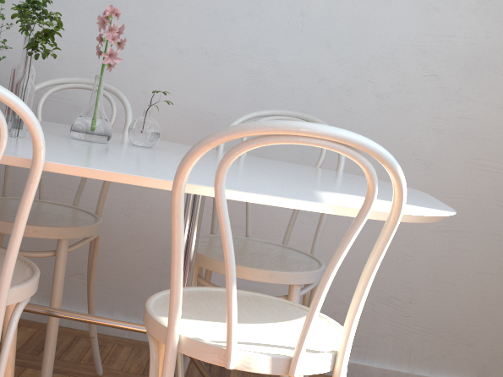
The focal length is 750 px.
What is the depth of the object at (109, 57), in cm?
189.0
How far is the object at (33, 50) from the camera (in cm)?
168.7
